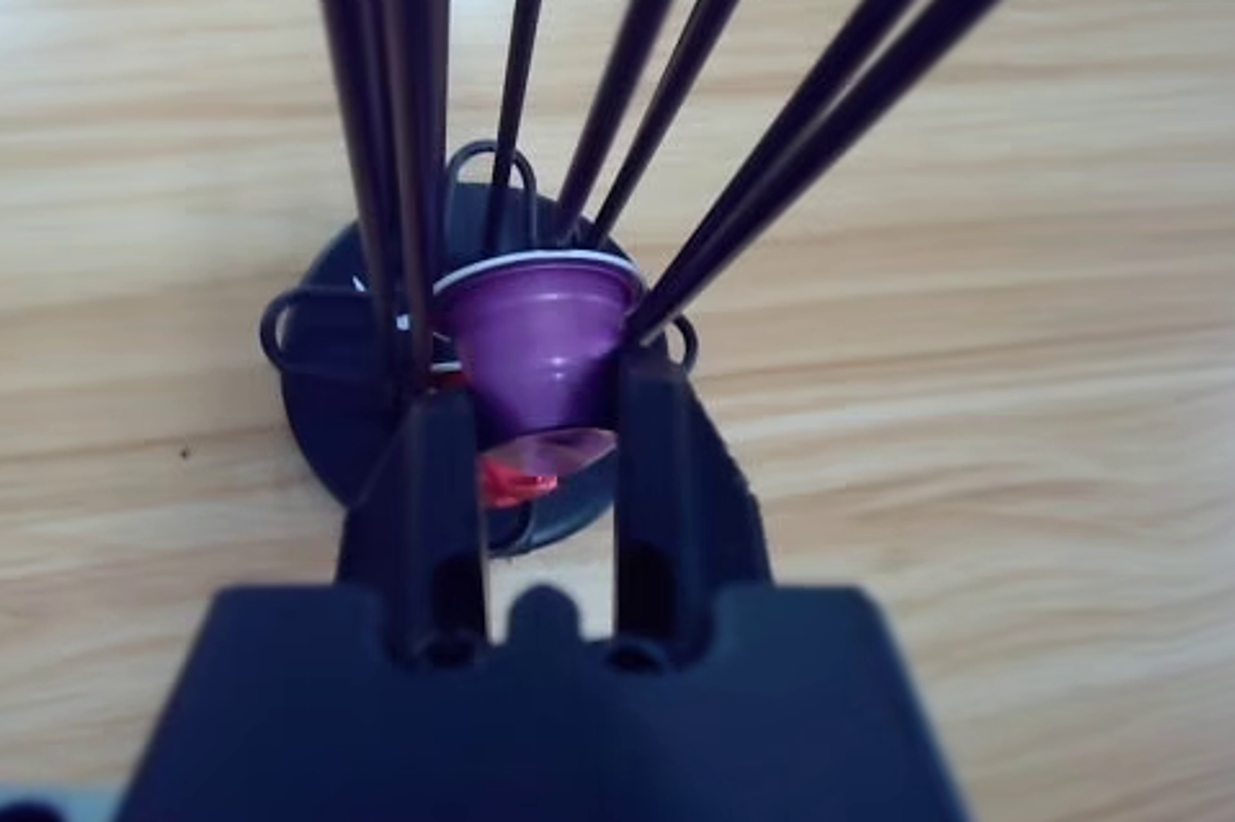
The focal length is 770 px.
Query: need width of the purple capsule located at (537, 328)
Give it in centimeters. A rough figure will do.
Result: 3 centimeters or so.
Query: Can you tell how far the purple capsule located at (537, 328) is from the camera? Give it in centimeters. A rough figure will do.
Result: Depth: 12 centimeters.
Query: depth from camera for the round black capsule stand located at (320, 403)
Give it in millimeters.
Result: The round black capsule stand located at (320, 403) sits about 215 millimeters away.
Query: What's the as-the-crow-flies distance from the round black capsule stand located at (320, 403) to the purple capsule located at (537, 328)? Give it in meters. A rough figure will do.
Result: Roughly 0.11 meters.
